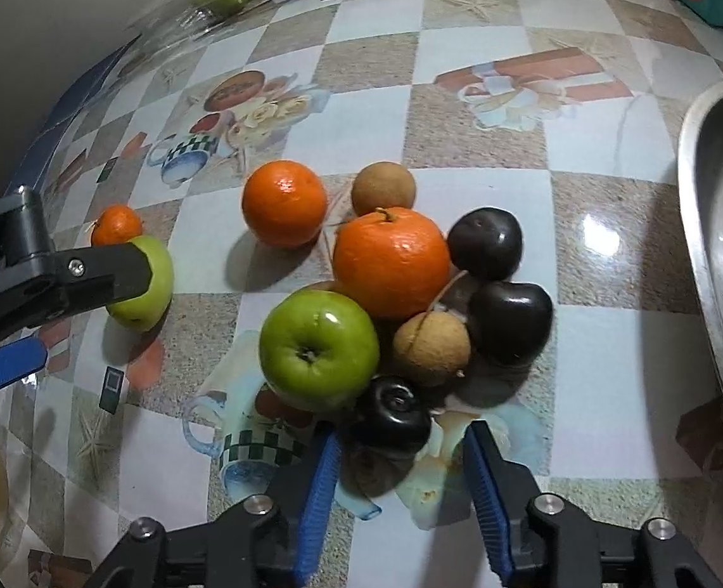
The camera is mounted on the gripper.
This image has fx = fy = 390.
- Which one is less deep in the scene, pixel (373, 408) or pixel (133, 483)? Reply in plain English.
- Pixel (373, 408) is closer.
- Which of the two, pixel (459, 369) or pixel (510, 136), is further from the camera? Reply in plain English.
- Pixel (510, 136) is deeper.
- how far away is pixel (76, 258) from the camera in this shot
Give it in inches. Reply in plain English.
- About 3.4 inches.
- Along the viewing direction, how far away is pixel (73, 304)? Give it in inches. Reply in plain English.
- Maybe 3.4 inches.
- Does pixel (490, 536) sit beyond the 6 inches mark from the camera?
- No.
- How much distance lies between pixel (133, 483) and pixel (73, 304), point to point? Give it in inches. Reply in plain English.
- They're about 4.8 inches apart.
